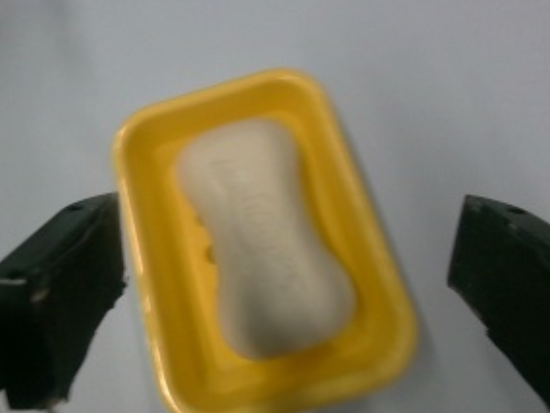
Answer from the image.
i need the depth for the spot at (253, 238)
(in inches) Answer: 6.0
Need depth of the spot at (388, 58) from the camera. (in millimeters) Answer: 221
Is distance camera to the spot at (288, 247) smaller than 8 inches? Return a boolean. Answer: True
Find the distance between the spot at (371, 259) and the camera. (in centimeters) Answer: 15.7
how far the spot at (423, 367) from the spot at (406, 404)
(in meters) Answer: 0.016
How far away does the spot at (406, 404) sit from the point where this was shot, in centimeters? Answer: 17.5
